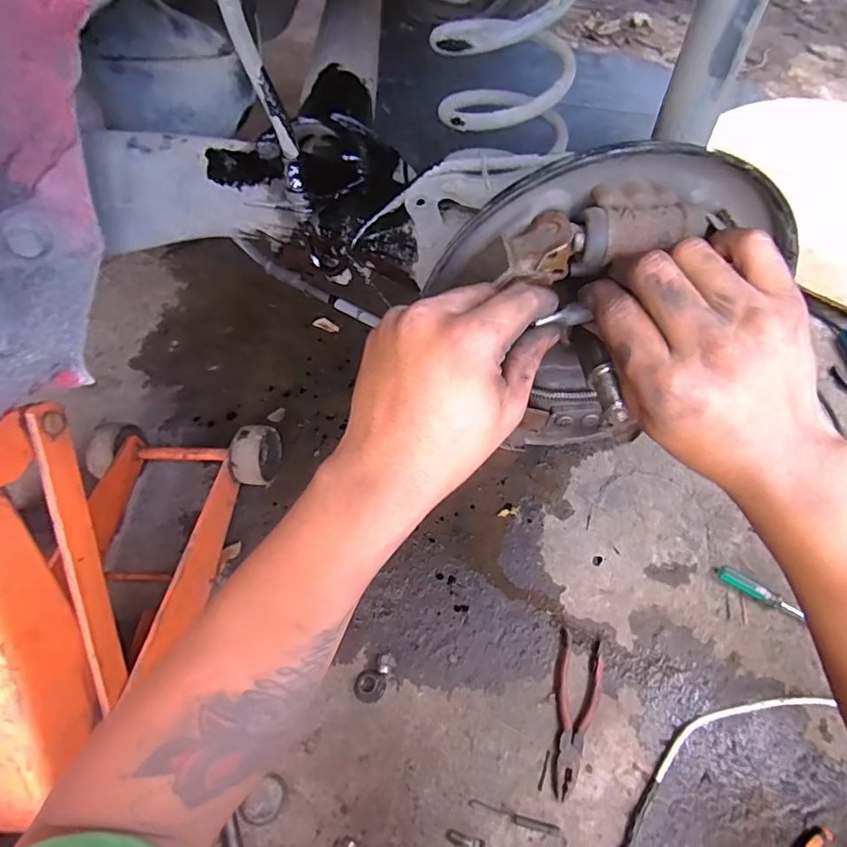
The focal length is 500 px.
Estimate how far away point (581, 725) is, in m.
0.646
